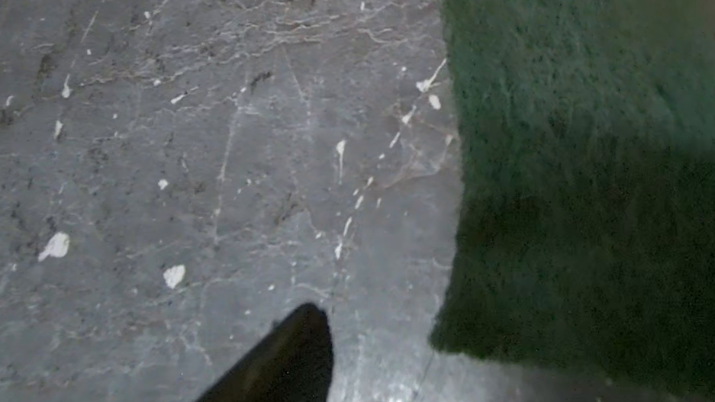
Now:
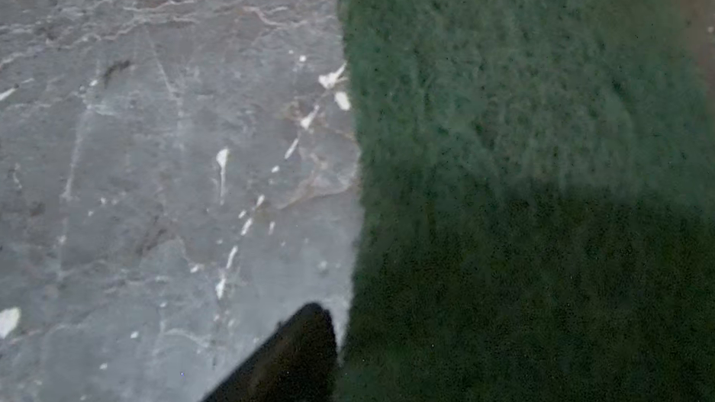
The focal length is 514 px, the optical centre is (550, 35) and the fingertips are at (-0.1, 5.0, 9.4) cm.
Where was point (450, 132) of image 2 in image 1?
[530, 125]
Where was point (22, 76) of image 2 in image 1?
[190, 85]
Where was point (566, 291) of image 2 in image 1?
[622, 250]
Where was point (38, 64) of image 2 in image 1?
[202, 75]
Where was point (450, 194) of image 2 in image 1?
[530, 173]
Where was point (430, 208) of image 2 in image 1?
[515, 184]
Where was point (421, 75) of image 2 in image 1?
[507, 82]
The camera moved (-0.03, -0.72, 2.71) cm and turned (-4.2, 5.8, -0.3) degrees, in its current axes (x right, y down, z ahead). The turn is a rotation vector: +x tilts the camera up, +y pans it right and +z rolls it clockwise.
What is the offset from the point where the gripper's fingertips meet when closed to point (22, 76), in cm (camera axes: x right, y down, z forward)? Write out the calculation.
Match in image 1: (190, 85)
Lens distortion: small
With the camera's turn undone = (190, 85) rotated by (4.2, -5.8, 0.3) degrees = (108, 47)
Shift in x = 108 − 22 = 86 px
Pixels from centre = 108 − 550 = -442 px
Depth = (focal length × move right − pixels from centre × move ahead) ÷ shift = (514 × (-0.03) − (-442) × 2.71) ÷ 86 = (-15.42 − (-1197.82)) ÷ 86 = 1182.4 ÷ 86 = 13.7 cm
Right of the camera = (x − centre x) × depth ÷ focal length = (22 − 550) × 13.7 ÷ 514 = -14.1 cm
Down from the camera = (y − centre y) × depth ÷ focal length = (76 − 35) × 13.7 ÷ 514 = 1.1 cm
From the fingertips = (right, down, depth) − fingertips = (-14.1, 1.1, 13.7) − (-0.1, 5.0, 9.4) = (-14.0, -3.9, 4.3) cm
Would the fingertips close on that exact spot? no
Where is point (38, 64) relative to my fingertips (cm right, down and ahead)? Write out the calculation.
Match in image 1: (202, 75)
Lens distortion: small
With the camera's turn undone = (202, 75) rotated by (4.2, -5.8, 0.3) degrees = (121, 37)
Shift in x = 121 − 38 = 83 px
Pixels from centre = 121 − 550 = -429 px
Depth = (focal length × move right − pixels from centre × move ahead) ÷ shift = (514 × (-0.03) − (-429) × 2.71) ÷ 83 = (-15.42 − (-1162.59)) ÷ 83 = 1147.17 ÷ 83 = 13.8 cm
Right of the camera = (x − centre x) × depth ÷ focal length = (38 − 550) × 13.8 ÷ 514 = -13.7 cm
Down from the camera = (y − centre y) × depth ÷ focal length = (64 − 35) × 13.8 ÷ 514 = 0.8 cm
From the fingertips = (right, down, depth) − fingertips = (-13.7, 0.8, 13.8) − (-0.1, 5.0, 9.4) = (-13.6, -4.2, 4.4) cm
Would the fingertips close on that exact spot? no
